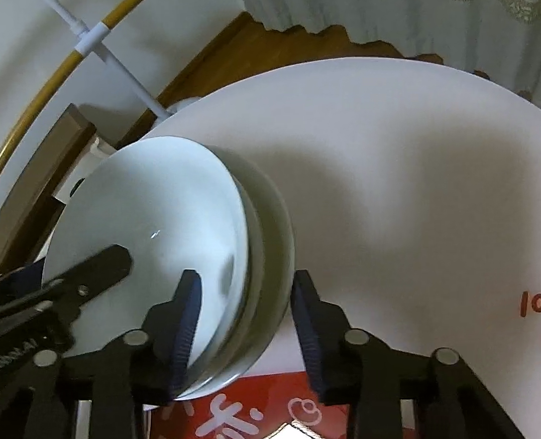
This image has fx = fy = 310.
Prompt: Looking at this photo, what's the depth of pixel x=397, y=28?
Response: 91.2 centimeters

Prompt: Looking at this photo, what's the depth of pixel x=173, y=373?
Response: 7.2 centimeters

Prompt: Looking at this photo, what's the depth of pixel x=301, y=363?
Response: 16.5 centimeters

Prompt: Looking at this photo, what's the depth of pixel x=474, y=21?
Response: 65.1 centimeters

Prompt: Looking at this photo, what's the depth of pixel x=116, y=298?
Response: 15.3 centimeters

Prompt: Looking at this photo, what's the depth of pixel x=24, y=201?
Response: 93.8 centimeters

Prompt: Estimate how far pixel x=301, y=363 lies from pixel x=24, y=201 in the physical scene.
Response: 126.4 centimeters

